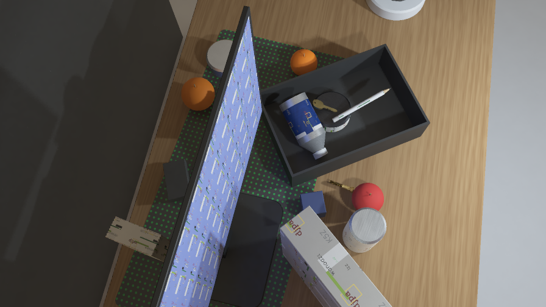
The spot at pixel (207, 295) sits seventy-seven centimetres from the camera.
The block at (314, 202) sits ninety-three centimetres from the camera.
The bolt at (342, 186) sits ninety-seven centimetres from the camera.
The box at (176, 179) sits ninety-eight centimetres from the camera.
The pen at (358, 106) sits ninety-eight centimetres from the camera.
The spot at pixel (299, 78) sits ninety-nine centimetres from the camera.
